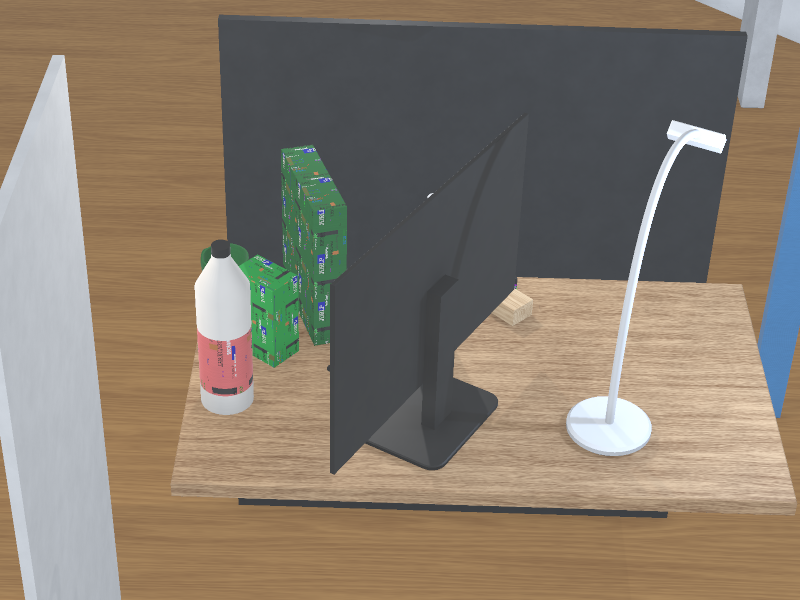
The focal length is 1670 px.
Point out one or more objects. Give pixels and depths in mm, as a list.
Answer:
- bottle [224,334]: 2657 mm

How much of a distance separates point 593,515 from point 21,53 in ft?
9.215

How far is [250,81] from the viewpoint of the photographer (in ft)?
10.642

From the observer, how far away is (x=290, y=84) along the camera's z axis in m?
3.246

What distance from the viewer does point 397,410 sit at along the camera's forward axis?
276.1cm

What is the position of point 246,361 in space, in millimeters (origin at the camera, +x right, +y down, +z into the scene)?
(-250, 100, 2714)

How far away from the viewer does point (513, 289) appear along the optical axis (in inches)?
114.09

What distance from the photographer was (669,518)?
3.915 metres

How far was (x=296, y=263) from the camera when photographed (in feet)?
9.631

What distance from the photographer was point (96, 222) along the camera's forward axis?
15.909 ft

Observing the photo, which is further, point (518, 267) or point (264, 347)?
point (518, 267)

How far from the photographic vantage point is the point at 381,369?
2527mm

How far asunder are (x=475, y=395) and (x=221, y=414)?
16.74 inches

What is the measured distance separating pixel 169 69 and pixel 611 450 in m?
3.279

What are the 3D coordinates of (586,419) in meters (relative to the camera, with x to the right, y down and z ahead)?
(0.307, 0.197, 2.743)

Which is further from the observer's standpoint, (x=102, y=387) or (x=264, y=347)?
(x=102, y=387)

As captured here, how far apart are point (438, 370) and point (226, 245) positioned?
0.390 metres

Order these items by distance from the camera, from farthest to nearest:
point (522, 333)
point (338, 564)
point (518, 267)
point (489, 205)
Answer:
1. point (338, 564)
2. point (518, 267)
3. point (522, 333)
4. point (489, 205)
